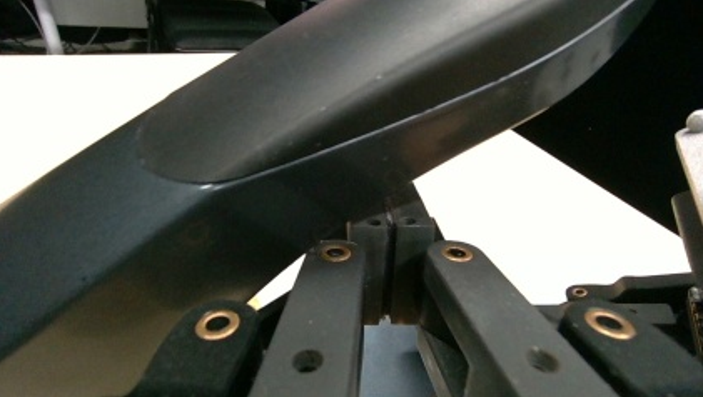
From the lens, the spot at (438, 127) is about seven centimetres away.
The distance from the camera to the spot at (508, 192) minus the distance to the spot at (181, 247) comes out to twenty-six centimetres.
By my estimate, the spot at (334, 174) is seven centimetres from the camera.
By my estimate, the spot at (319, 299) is six centimetres from the camera.
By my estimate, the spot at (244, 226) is seven centimetres from the camera.
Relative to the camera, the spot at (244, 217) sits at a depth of seven centimetres.
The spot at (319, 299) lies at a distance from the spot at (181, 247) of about three centimetres.
